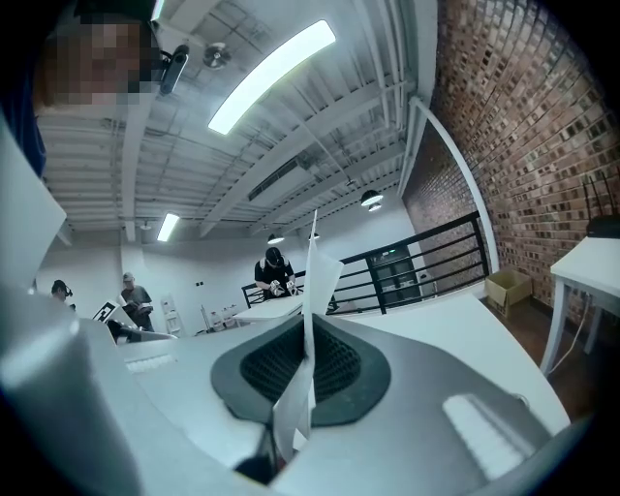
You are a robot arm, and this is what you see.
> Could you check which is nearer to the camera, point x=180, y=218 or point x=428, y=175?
Point x=428, y=175.
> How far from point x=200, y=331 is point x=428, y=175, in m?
6.00 m.
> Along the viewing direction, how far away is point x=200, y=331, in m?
2.84 m.
